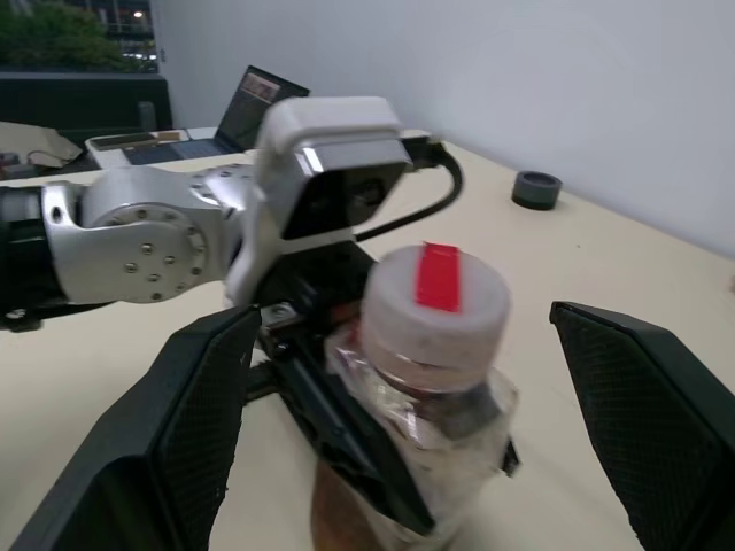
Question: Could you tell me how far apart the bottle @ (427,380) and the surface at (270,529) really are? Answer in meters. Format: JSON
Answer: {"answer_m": 0.166}

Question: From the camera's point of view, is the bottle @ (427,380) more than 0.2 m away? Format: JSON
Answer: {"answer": false}

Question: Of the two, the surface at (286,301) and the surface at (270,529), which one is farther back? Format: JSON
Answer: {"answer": "surface at (270,529)"}

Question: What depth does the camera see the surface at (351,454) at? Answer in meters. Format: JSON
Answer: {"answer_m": 0.134}

